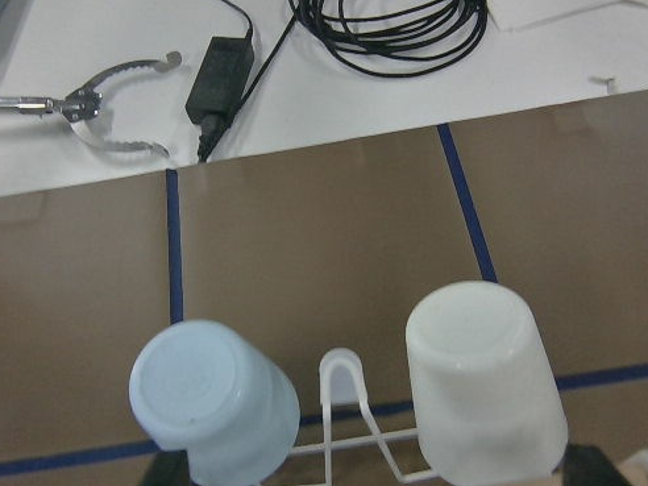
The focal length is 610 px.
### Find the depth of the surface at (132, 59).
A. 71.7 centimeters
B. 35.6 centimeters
A.

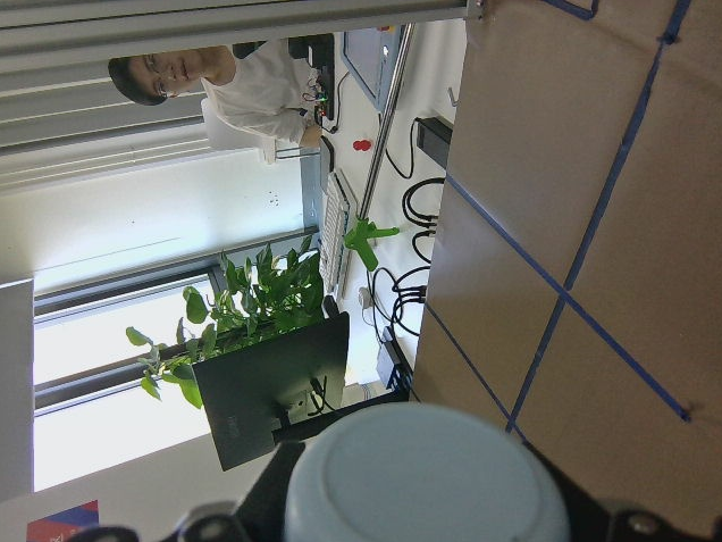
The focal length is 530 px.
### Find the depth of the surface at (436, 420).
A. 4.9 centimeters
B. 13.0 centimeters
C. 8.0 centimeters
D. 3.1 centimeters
B.

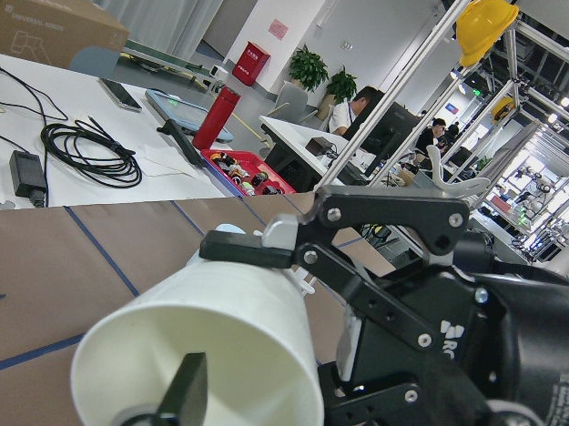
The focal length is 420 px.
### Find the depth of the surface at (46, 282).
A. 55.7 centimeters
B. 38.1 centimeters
A.

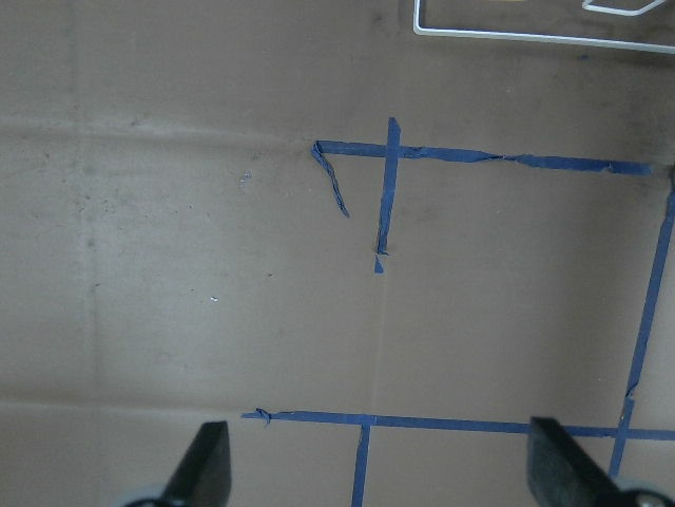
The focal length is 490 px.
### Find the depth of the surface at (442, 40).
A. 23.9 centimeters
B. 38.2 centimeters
B.

